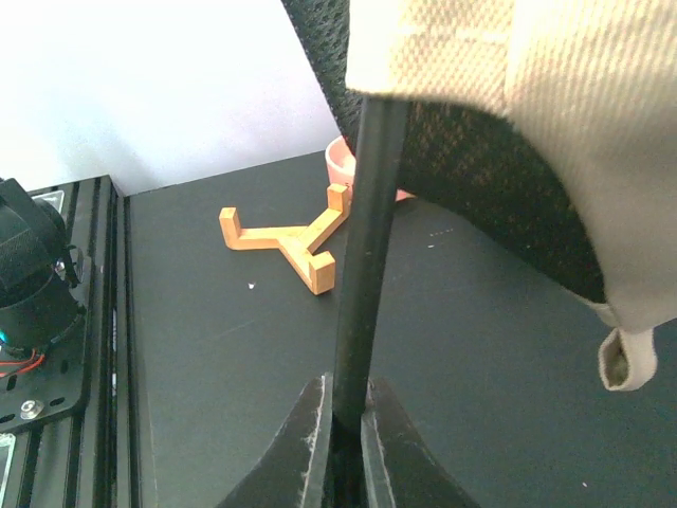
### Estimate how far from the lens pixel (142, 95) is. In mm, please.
579 millimetres

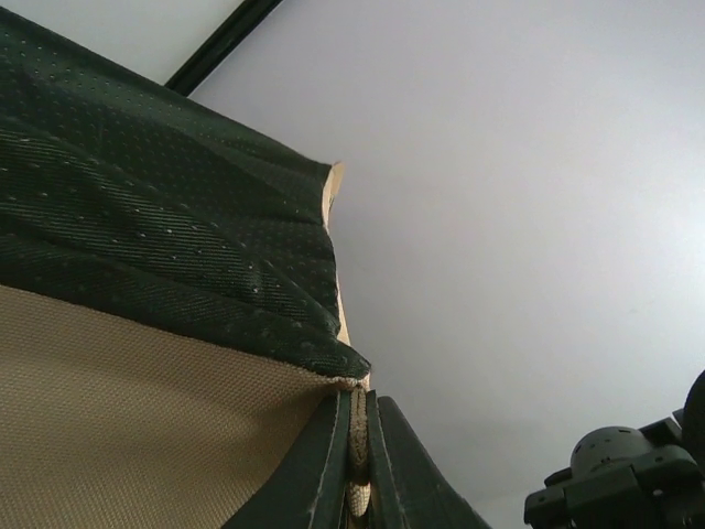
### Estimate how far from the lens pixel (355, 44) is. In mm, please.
665 millimetres

